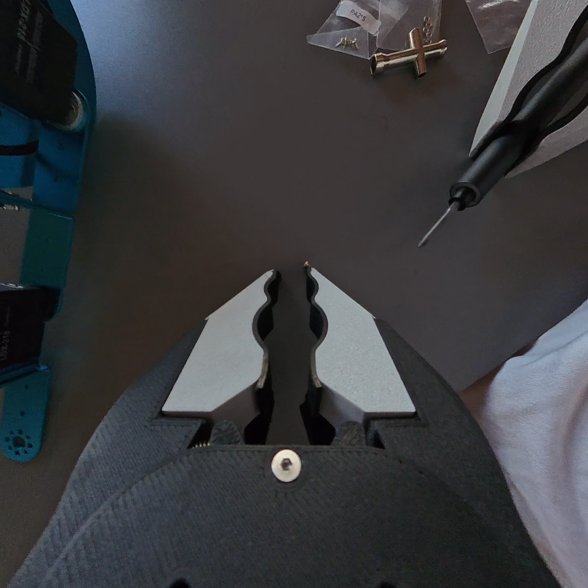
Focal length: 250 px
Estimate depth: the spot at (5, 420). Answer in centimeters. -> 14.8 cm
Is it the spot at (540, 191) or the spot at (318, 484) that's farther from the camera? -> the spot at (540, 191)
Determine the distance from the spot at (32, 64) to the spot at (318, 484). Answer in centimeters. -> 18.6 cm
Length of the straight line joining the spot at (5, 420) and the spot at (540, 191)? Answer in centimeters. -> 35.5 cm
